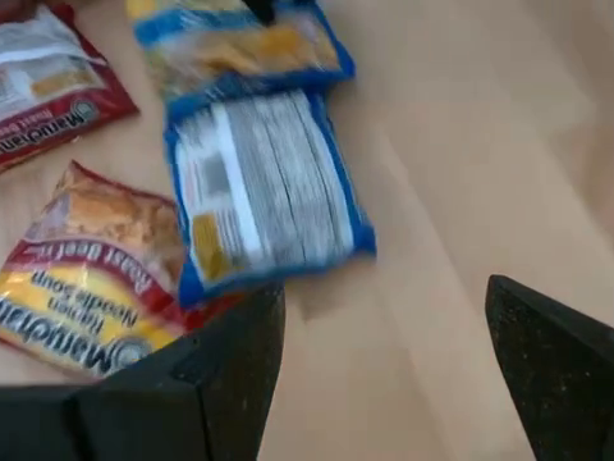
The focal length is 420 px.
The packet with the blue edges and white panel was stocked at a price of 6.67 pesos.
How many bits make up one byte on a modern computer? Eight bits
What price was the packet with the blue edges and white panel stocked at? 6.67 pesos
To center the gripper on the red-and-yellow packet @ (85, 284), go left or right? left
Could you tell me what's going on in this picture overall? Several shiny food packets, some red and some blue-edged, lie on a tan surface. Two dark gripper fingers reach in from the bottom of the view. The picture is rather blurry, especially toward the top.
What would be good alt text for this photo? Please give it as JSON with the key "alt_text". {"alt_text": "Instant noodle packets on a tan surface, seen from above a robot gripper"}
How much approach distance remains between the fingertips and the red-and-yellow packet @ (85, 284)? 10.4cm
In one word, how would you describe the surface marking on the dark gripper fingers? Speckled
